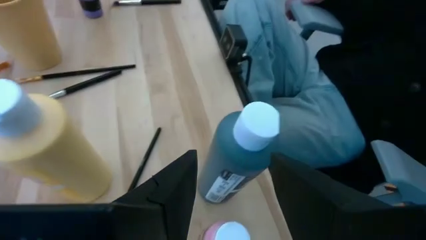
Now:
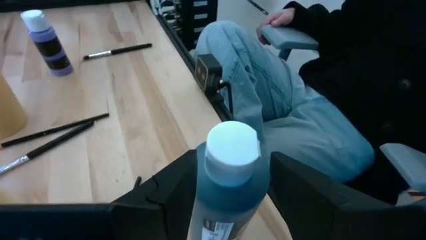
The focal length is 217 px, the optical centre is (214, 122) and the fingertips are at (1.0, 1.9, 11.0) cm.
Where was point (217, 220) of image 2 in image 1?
[234, 172]
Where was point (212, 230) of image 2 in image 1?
[225, 179]
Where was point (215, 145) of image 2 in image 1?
[248, 116]
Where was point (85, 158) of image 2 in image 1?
[113, 102]
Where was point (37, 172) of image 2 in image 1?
[72, 107]
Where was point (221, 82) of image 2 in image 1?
[244, 55]
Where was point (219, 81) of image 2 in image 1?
[243, 54]
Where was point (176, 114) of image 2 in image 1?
[197, 77]
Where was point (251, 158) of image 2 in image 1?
[270, 133]
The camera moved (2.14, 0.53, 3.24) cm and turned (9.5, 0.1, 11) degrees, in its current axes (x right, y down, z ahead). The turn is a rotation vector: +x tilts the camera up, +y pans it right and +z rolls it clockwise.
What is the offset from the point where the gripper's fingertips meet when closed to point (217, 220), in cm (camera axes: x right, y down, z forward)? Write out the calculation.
Match in image 1: (234, 172)
Lens distortion: small
With the camera's turn undone = (234, 172) rotated by (-9.5, -0.1, -11) degrees = (248, 206)
Shift in x = 248 - 217 = 31 px
Pixels from centre = 248 - 214 = 34 px
Depth = (focal length * move right - pixels from centre * move ahead) / shift = (217 * 2.14 - 34 * 3.24) / 31 = (464.38 - 110.16) / 31 = 354.22 / 31 = 11.4 cm
Right of the camera = (x - centre x) * depth / focal length = (217 - 214) * 11.4 / 217 = 0.2 cm
Down from the camera = (y - centre y) * depth / focal length = (220 - 122) * 11.4 / 217 = 5.1 cm
From the fingertips = (right, down, depth) - fingertips = (0.2, 5.1, 11.4) - (1.0, 1.9, 11.0) = (-0.8, 3.2, 0.4) cm
Is that point where the fingertips would close? no
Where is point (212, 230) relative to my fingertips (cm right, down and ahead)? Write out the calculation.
Match in image 1: (225, 179)
Lens distortion: small
With the camera's turn undone = (225, 179) rotated by (-9.5, -0.1, -11) degrees = (240, 216)
Shift in x = 240 - 212 = 28 px
Pixels from centre = 240 - 214 = 26 px
Depth = (focal length * move right - pixels from centre * move ahead) / shift = (217 * 2.14 - 26 * 3.24) / 28 = (464.38 - 84.24) / 28 = 380.14 / 28 = 13.6 cm
Right of the camera = (x - centre x) * depth / focal length = (212 - 214) * 13.6 / 217 = -0.1 cm
Down from the camera = (y - centre y) * depth / focal length = (230 - 122) * 13.6 / 217 = 6.8 cm
From the fingertips = (right, down, depth) - fingertips = (-0.1, 6.8, 13.6) - (1.0, 1.9, 11.0) = (-1.1, 4.9, 2.6) cm
Is that point where the fingertips would close? no
